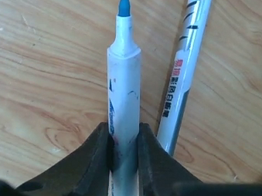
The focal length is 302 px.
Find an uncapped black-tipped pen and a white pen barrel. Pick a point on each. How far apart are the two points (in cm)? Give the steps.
Uncapped black-tipped pen: pixel (190, 39), depth: about 13.4 cm
White pen barrel: pixel (123, 86), depth: about 11.2 cm
Offset across the image: about 3.6 cm
Depth offset = 13.4 - 11.2 = 2.2 cm
Total distance = sqrt(offset across the image^2 + depth offset^2) = sqrt(3.6^2 + 2.2^2) = 4.2 cm
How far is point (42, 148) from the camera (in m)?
0.15
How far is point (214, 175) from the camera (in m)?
0.18
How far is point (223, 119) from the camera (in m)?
0.16
